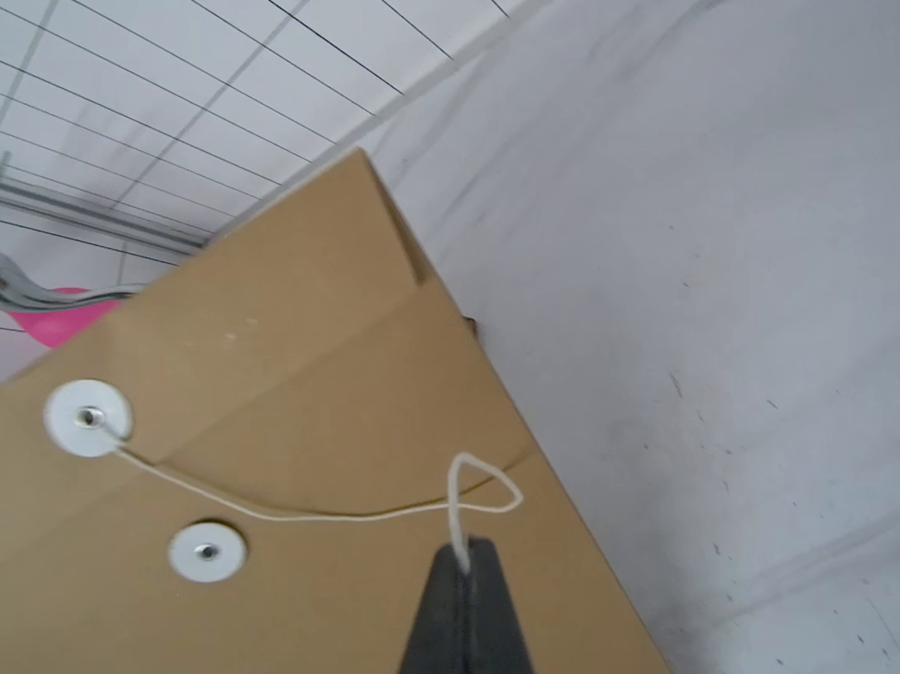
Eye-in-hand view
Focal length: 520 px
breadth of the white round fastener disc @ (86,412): 0.027 m.
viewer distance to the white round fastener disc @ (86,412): 0.166 m.
